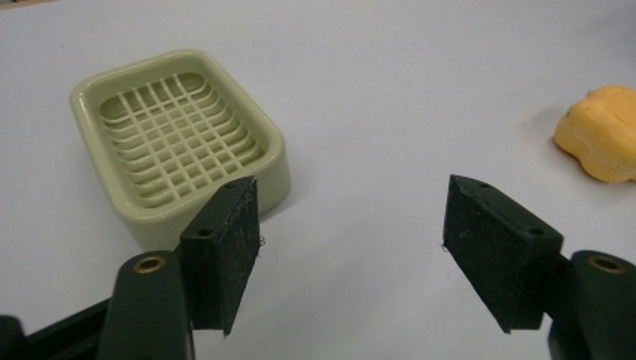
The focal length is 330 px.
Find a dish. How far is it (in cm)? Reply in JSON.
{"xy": [180, 135], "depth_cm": 18.7}
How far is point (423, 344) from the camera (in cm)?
14.0
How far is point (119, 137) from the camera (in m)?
0.186
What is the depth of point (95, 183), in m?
0.186
